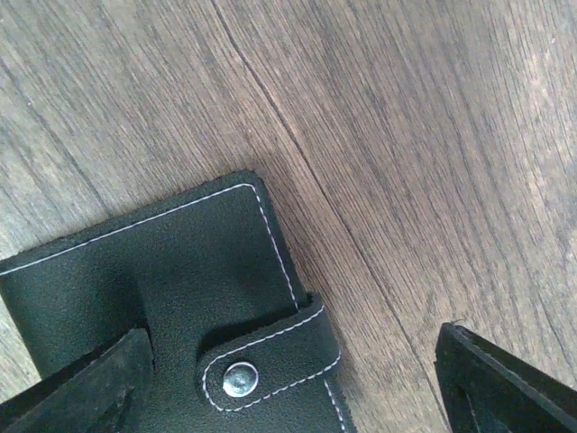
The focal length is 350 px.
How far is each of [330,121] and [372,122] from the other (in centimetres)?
1.5

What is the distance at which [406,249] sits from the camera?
12.9 centimetres

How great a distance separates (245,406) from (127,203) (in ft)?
0.23

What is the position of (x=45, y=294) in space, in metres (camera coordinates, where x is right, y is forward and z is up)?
(-0.067, 0.095, -0.020)

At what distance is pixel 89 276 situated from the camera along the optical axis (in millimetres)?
96

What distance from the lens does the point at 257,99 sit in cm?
11.2

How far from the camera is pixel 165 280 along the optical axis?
0.323 feet

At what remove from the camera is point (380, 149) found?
4.82 inches

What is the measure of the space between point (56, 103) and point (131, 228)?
43 millimetres

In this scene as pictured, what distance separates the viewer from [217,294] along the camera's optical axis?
3.94 inches

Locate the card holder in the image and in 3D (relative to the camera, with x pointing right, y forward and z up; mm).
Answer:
(180, 271), at (-31, 99, -14)

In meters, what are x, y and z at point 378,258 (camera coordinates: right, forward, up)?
(0.031, 0.127, -0.014)

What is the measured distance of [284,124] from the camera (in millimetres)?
115

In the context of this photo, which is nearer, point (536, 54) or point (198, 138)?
point (198, 138)

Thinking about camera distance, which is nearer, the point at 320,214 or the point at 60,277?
the point at 60,277

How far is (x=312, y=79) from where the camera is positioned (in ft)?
0.38

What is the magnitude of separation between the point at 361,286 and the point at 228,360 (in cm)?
5.4
